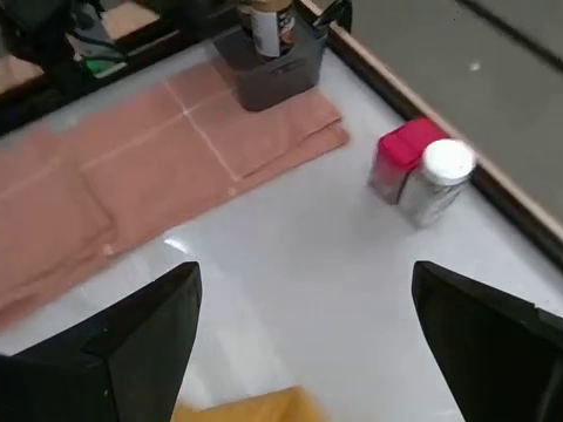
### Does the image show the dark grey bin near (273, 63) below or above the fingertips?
above

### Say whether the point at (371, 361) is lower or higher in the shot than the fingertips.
lower

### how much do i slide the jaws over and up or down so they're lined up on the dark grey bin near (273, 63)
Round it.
1 cm left, 6 cm up

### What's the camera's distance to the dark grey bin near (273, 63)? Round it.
about 49 cm

